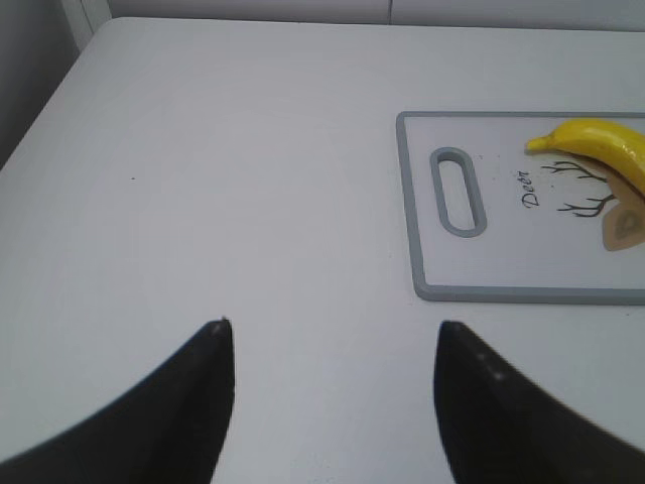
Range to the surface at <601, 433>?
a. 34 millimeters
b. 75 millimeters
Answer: b. 75 millimeters
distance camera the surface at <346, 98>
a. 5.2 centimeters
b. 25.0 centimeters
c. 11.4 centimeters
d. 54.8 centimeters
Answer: d. 54.8 centimeters
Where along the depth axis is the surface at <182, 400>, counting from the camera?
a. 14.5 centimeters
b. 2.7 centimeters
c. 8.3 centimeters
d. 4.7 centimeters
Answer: c. 8.3 centimeters
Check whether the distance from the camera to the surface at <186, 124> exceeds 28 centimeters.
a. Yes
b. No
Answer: a. Yes
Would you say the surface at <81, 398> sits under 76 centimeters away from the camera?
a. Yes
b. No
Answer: a. Yes
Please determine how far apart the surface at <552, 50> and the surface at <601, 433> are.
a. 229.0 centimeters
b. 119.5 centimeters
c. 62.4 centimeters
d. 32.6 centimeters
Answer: c. 62.4 centimeters
